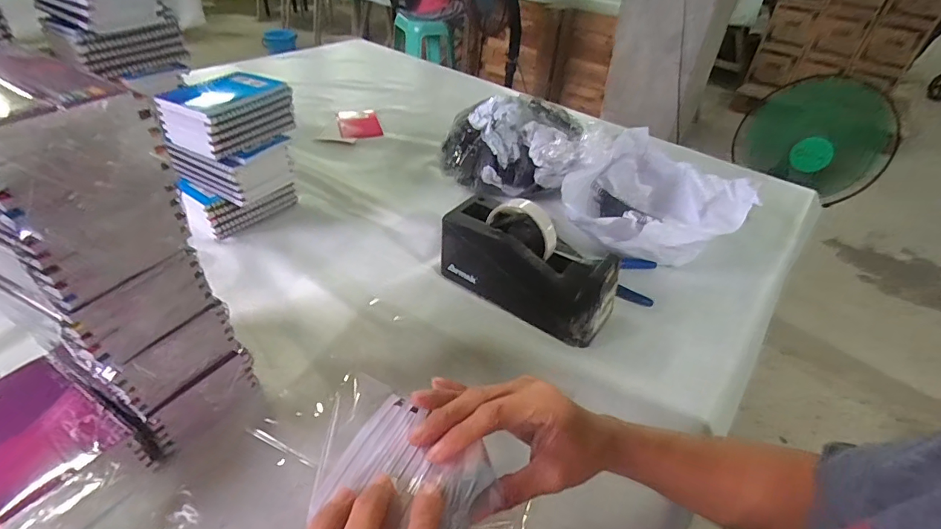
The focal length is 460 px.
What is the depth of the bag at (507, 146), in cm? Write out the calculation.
Endpoints: (441, 146), (578, 146)
Real span: about 21.0 cm
Apparent span = 578 - 441 = 137 px
Depth = focal length * real span / apparent span = 460 * 21.0 / 137 = 70.5 cm
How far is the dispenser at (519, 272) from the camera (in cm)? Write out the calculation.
Endpoints: (443, 216), (613, 308)
Real span: about 22.3 cm
Apparent span = sqrt((613 - 443)^2 + (308 - 216)^2) = 193 px
Depth = focal length * real span / apparent span = 460 * 22.3 / 193 = 53.2 cm
